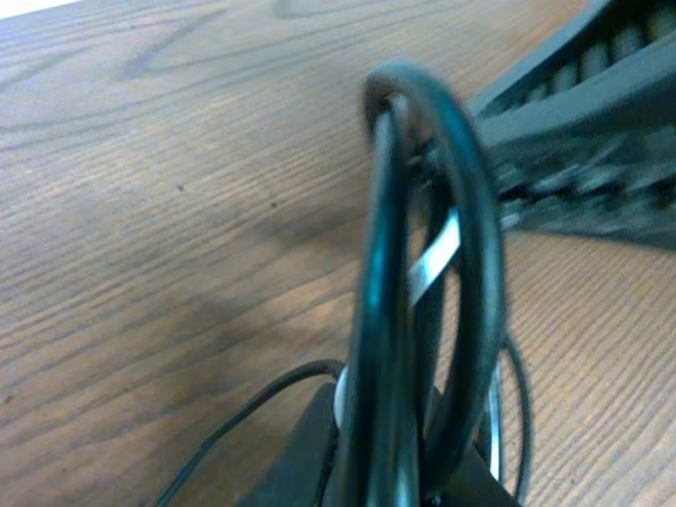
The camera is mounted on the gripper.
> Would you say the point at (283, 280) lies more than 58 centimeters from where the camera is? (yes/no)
No.
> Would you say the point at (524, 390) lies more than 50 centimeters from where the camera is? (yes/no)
No.
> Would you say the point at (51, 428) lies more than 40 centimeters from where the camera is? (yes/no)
No.
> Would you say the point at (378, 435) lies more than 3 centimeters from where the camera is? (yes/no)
Yes.
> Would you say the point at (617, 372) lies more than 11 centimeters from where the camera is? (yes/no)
Yes.
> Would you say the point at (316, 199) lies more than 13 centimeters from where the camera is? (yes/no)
Yes.
